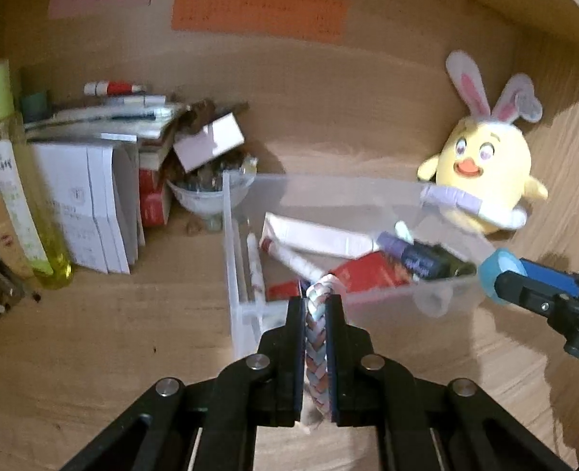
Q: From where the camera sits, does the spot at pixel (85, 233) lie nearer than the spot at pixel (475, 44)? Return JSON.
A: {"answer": true}
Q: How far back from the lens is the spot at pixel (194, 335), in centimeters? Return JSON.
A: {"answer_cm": 22.8}
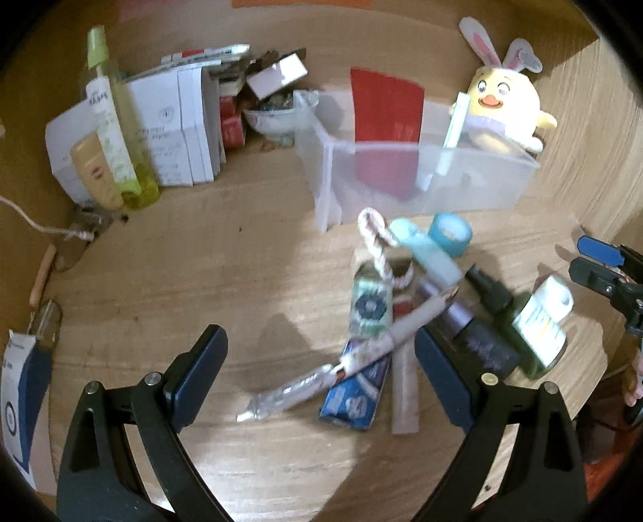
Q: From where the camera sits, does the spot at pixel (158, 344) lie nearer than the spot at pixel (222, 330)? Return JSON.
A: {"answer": false}
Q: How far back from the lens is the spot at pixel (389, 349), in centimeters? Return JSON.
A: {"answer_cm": 11.9}
